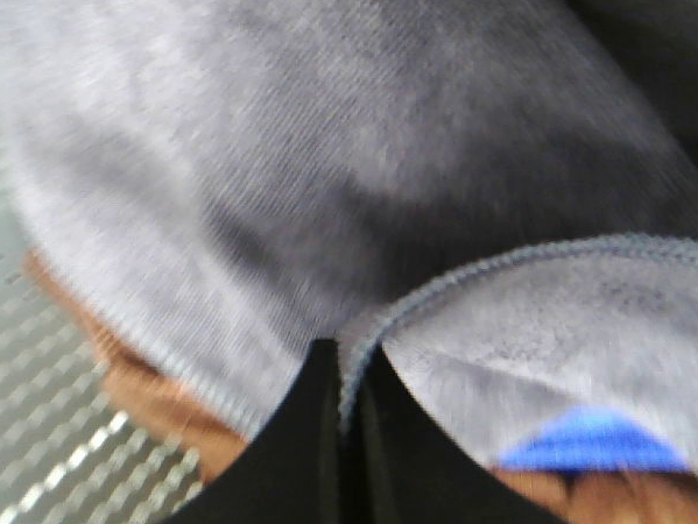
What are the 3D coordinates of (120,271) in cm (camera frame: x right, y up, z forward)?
(-6.5, -0.3, 16.4)

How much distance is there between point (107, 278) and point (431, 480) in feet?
0.411

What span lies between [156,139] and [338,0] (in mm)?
57

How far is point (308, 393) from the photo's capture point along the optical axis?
0.094 meters

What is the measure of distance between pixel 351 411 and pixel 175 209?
7.8cm

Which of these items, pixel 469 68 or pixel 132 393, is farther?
pixel 132 393

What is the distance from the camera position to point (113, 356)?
0.205 m

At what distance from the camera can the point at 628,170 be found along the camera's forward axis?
0.382ft

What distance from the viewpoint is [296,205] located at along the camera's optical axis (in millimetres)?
136

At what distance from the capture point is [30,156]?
158mm

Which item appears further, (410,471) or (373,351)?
(373,351)

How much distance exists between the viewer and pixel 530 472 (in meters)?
0.193

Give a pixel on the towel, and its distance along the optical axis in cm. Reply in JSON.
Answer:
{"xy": [318, 150], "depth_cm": 12.8}

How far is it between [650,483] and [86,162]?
0.603 feet

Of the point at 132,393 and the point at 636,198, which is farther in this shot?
the point at 132,393

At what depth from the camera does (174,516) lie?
0.211 ft

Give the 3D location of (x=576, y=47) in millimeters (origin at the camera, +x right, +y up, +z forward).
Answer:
(43, 41, 110)

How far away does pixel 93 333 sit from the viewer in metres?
0.208
